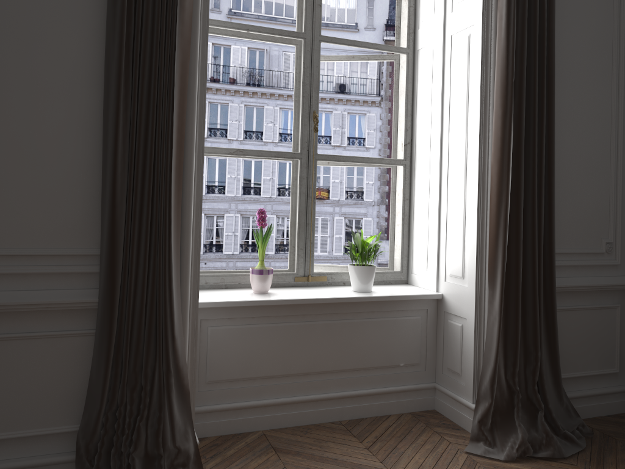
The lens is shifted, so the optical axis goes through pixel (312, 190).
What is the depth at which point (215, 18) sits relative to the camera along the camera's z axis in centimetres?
600

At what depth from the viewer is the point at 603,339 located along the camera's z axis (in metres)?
3.22

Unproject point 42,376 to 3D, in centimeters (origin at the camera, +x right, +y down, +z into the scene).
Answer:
(-109, 75, 217)

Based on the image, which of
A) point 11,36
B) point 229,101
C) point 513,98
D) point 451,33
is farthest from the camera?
point 229,101

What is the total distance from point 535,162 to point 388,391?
1.52 metres

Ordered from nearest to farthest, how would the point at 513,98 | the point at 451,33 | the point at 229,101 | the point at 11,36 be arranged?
the point at 11,36, the point at 513,98, the point at 451,33, the point at 229,101

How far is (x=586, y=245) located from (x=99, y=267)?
2685 mm

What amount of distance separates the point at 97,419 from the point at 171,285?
58 cm

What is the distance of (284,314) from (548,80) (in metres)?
1.92

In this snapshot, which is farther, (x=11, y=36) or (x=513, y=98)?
(x=513, y=98)

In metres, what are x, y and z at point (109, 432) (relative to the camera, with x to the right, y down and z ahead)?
(-0.80, 0.95, 2.13)

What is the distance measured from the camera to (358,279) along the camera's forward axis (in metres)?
3.14

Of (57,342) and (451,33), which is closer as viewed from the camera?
(57,342)

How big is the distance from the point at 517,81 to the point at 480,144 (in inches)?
14.9

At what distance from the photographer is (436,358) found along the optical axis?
323 centimetres

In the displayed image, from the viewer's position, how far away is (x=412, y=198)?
3.53m

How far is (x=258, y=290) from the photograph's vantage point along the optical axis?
2.97 meters

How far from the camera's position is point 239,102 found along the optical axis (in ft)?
20.0

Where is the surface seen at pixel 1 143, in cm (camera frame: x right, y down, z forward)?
(-123, -19, 213)

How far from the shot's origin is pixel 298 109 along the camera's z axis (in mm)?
3421

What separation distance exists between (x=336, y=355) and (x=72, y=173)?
5.53 feet

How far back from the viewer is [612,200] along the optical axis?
326 centimetres

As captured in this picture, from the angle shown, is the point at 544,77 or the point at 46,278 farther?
the point at 544,77
